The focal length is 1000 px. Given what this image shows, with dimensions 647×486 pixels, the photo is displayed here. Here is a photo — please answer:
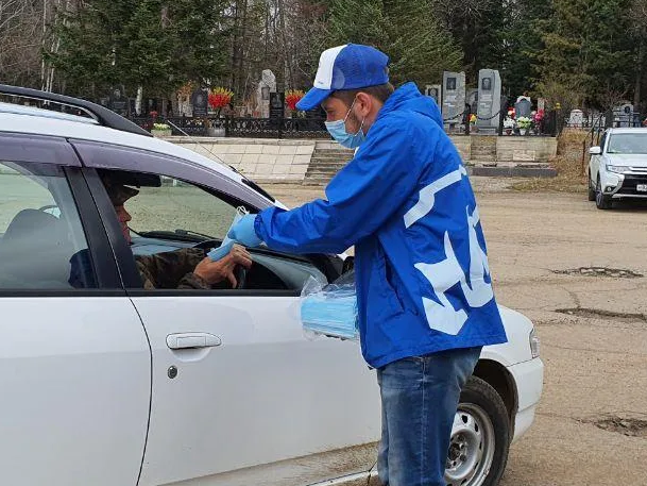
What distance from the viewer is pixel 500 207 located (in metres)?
21.0

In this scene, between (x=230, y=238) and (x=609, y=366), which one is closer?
(x=230, y=238)

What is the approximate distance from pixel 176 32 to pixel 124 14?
7.57 ft

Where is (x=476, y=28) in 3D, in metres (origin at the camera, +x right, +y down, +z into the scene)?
(8.80, -12.35, 57.50)

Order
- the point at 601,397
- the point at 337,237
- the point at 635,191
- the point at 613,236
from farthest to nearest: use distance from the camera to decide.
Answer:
the point at 635,191 → the point at 613,236 → the point at 601,397 → the point at 337,237

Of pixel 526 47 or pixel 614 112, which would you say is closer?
pixel 614 112

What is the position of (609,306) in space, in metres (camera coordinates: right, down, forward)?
(2.78, 0.62, 9.76)

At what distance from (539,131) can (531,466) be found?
30.4 m

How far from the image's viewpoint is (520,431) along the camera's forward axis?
4.68 meters

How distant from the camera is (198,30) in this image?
44228 mm

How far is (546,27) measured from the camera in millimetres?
51252

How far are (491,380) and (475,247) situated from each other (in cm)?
155

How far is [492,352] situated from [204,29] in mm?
41996

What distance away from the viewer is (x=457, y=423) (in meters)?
4.25

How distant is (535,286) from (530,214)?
8.97 metres

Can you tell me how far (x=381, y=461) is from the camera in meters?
3.30

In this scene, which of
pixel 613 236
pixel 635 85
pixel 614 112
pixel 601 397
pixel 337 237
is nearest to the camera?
pixel 337 237

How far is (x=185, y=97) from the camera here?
4974 cm

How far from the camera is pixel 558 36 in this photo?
5014 cm

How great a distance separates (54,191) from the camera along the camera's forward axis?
3.18 m

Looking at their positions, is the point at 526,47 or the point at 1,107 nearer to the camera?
the point at 1,107

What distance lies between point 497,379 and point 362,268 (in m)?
1.68

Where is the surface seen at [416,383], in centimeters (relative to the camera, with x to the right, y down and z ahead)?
(27, 41, 293)
